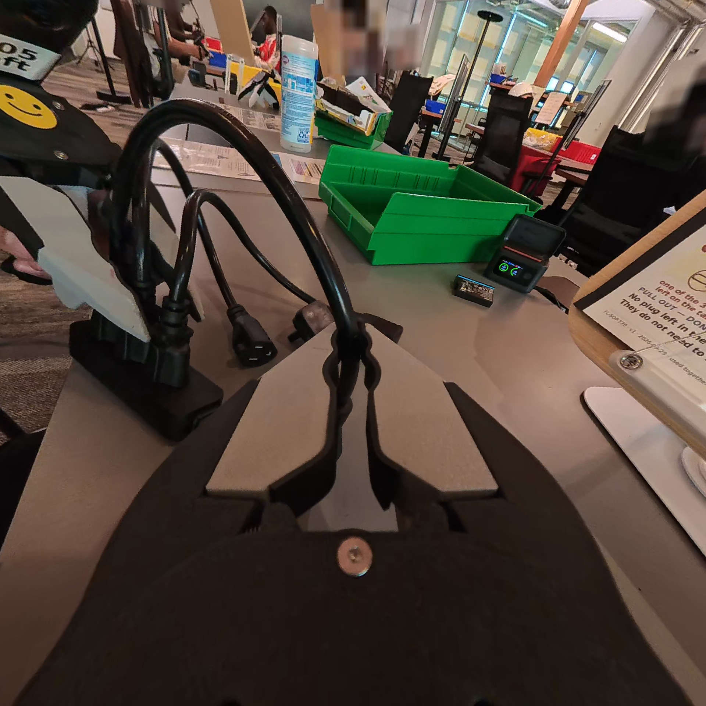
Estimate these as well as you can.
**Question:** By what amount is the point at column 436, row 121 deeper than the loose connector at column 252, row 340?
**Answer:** roughly 3.407 m

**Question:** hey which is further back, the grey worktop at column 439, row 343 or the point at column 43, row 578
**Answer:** the grey worktop at column 439, row 343

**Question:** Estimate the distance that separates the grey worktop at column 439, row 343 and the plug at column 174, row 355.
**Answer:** roughly 0.254 m

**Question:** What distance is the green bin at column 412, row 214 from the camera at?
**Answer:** roughly 0.381 m

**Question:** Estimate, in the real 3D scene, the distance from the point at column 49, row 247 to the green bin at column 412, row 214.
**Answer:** roughly 0.349 m

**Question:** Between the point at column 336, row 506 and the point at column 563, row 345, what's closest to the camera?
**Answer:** the point at column 336, row 506

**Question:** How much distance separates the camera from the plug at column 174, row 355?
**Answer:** roughly 0.184 m

